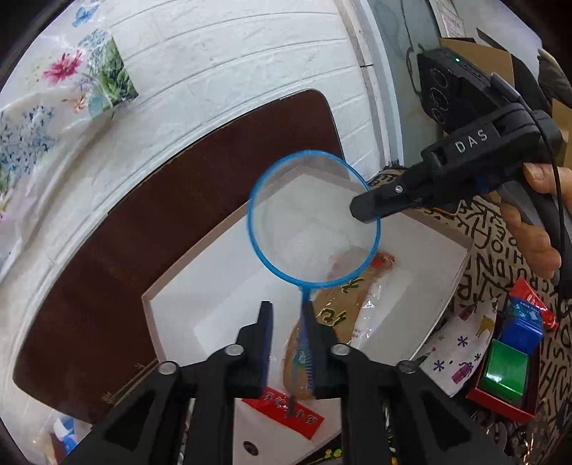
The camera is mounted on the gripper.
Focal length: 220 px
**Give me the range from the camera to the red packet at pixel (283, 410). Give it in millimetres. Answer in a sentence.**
The red packet at pixel (283, 410) sits about 204mm away.

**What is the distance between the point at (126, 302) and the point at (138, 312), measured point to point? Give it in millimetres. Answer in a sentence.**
It comes to 27mm.

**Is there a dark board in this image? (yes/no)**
Yes.

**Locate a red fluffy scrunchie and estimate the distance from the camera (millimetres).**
I can't spot any red fluffy scrunchie.

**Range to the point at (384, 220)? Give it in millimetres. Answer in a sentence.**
That's 236mm.

